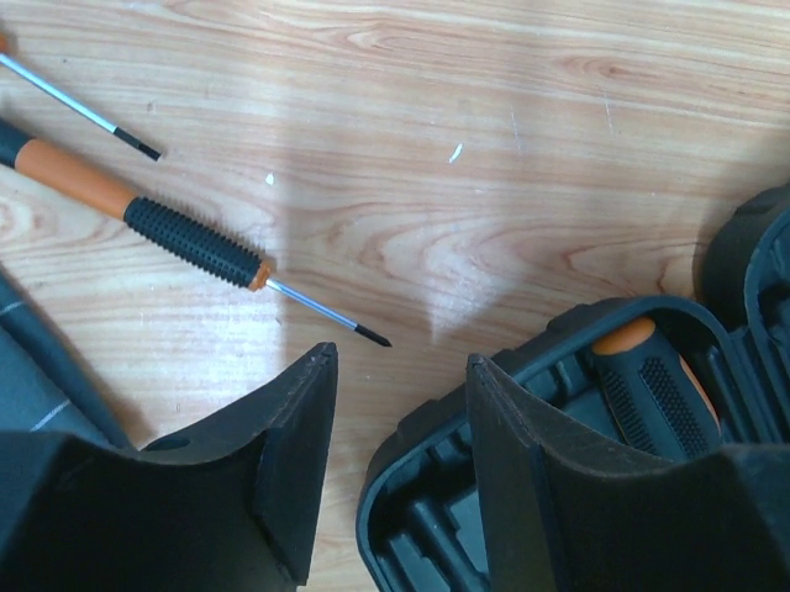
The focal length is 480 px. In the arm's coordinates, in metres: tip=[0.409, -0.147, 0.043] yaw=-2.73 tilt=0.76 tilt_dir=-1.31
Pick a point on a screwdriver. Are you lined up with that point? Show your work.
Screwdriver: pixel (29, 154)
Where the gripper would land if lowered straight down: (390, 341)
Error right in the picture ≈ -0.108 m
Error up in the picture ≈ 0.059 m
Picture right, in the arm's axes = (cos(yaw), sin(yaw)) = (cos(-2.73), sin(-2.73)) = (-0.916, -0.400)
Picture up, in the arm's axes = (-sin(yaw), cos(yaw)) = (0.400, -0.916)
Move = error right × picture right + error up × picture up = -0.108 × (-0.916, -0.400) + 0.059 × (0.400, -0.916) = (0.123, -0.011) m
Target = tip + move = (0.409, -0.147) + (0.123, -0.011) = (0.532, -0.158) m
Length of the move = √(0.123² + (-0.011)²) = 0.123 m
Lined up (within 0.02 m)? 0.123 ≥ 0.02, so no
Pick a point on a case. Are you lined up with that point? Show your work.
Case: pixel (421, 542)
Where the gripper would land if lowered straight down: (390, 341)
Error right in the picture ≈ 0.010 m
Error up in the picture ≈ -0.068 m
Picture right, in the arm's axes = (cos(yaw), sin(yaw)) = (cos(-2.73), sin(-2.73)) = (-0.916, -0.400)
Picture up, in the arm's axes = (-sin(yaw), cos(yaw)) = (0.400, -0.916)
Move = error right × picture right + error up × picture up = 0.010 × (-0.916, -0.400) + (-0.068) × (0.400, -0.916) = (-0.036, 0.058) m
Target = tip + move = (0.409, -0.147) + (-0.036, 0.058) = (0.373, -0.089) m
Length of the move = √((-0.036)² + 0.058²) = 0.068 m
Lined up (within 0.02 m)? 0.068 ≥ 0.02, so no
